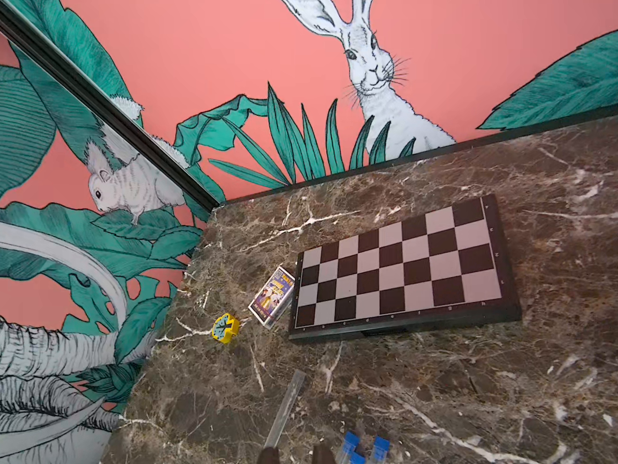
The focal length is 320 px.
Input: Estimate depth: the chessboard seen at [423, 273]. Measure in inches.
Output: approx. 15.0 in
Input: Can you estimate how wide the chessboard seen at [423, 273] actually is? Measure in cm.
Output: approx. 14.4 cm
